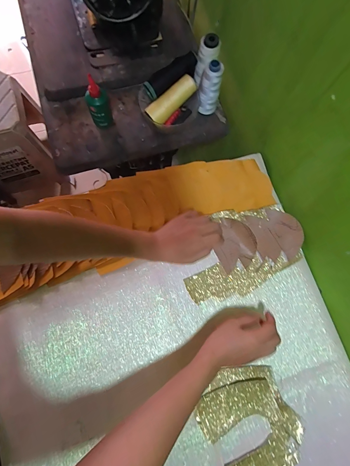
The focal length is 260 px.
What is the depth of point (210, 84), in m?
0.504
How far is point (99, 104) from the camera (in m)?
0.492
